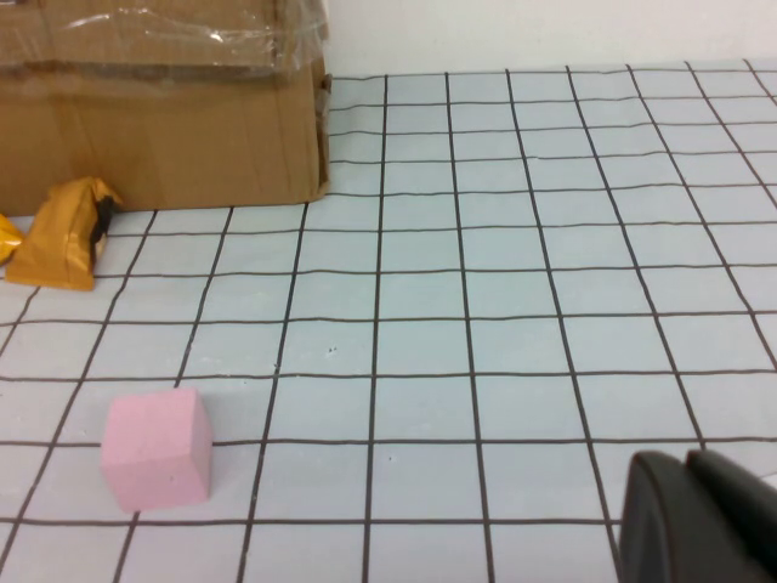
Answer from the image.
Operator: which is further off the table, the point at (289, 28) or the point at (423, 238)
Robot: point at (289, 28)
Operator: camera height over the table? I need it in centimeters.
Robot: 29.5
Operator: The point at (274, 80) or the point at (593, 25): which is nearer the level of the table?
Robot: point at (593, 25)
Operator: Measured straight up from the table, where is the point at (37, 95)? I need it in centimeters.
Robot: 9.6
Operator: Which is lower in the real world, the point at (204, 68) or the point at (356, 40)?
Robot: point at (356, 40)
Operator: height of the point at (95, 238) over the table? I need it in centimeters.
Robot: 1.8
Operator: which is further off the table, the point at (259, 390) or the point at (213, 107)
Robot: point at (213, 107)
